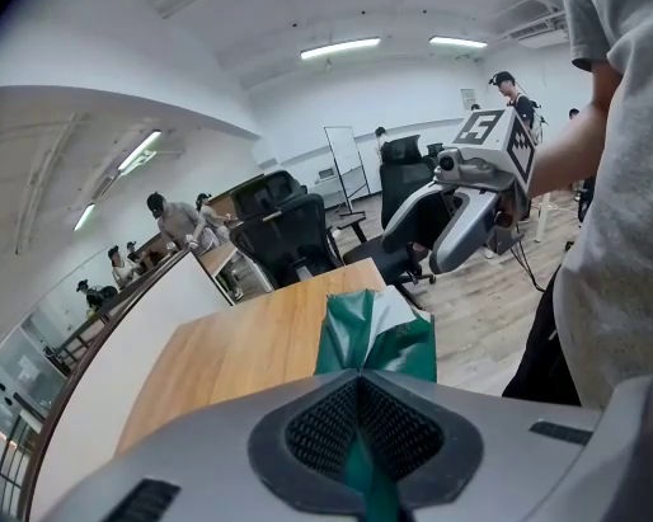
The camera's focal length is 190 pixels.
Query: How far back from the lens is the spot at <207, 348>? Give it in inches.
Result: Approx. 24.0 in.
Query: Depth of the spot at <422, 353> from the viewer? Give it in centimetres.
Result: Approx. 10.7 cm.
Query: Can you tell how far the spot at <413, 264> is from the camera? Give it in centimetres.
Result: Approx. 113.4 cm.
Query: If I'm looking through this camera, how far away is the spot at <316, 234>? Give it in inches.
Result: Approx. 43.3 in.
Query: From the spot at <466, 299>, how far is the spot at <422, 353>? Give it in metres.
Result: Approx. 1.494 m.
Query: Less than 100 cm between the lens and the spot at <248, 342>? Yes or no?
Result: Yes.
